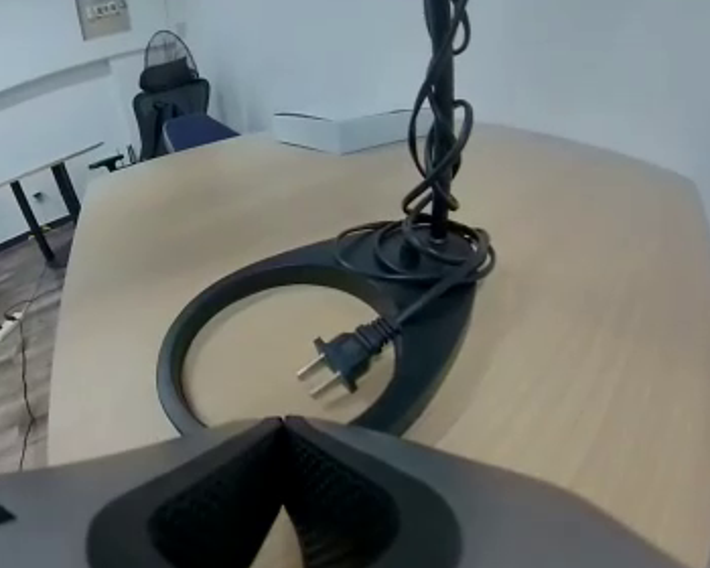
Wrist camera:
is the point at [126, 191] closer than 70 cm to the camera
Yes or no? yes
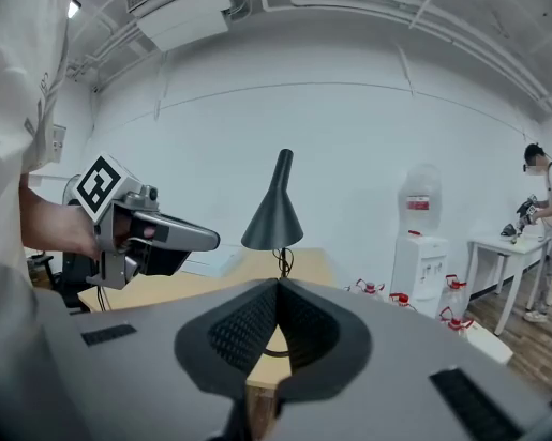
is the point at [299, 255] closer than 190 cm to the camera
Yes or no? yes
